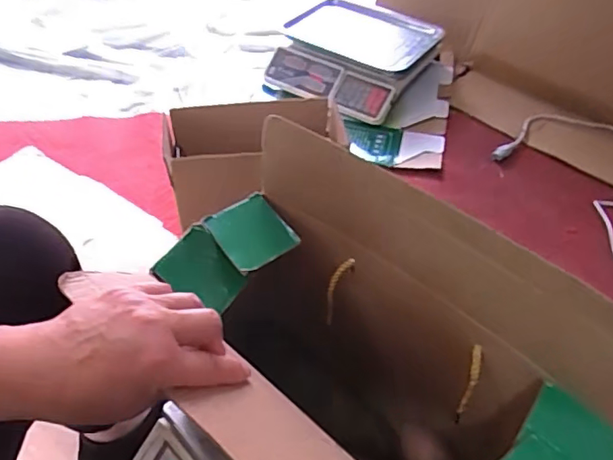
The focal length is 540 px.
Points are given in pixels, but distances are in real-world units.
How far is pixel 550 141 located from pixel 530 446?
3.367ft

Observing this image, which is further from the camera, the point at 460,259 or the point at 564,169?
the point at 564,169

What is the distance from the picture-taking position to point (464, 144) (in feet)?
3.907

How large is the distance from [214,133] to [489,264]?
59.0 cm

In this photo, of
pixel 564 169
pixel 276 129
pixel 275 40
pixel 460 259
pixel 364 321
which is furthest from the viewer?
pixel 275 40

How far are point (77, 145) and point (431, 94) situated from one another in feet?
2.744

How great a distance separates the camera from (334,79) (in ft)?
4.237

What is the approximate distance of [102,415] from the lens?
1.019ft

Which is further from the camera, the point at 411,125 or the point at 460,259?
the point at 411,125

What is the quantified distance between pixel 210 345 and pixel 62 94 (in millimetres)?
1238

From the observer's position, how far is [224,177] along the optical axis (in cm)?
77.7

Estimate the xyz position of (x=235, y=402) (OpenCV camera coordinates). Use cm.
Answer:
(-4.5, 10.9, 34.1)

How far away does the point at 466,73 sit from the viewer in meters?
1.391

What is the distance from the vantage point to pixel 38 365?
0.292 meters

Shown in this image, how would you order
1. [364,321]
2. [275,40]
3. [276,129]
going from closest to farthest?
1. [276,129]
2. [364,321]
3. [275,40]

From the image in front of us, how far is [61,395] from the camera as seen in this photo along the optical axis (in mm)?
296

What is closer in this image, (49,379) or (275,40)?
(49,379)

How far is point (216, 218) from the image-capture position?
50.3 cm

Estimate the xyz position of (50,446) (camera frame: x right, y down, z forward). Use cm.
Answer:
(-32.9, 27.8, 68.9)

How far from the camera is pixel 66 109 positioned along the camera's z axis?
4.349ft

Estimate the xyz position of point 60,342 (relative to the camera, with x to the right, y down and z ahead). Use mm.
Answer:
(-139, 64, 301)

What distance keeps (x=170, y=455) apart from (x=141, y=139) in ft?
2.419

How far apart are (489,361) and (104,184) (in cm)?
89.1
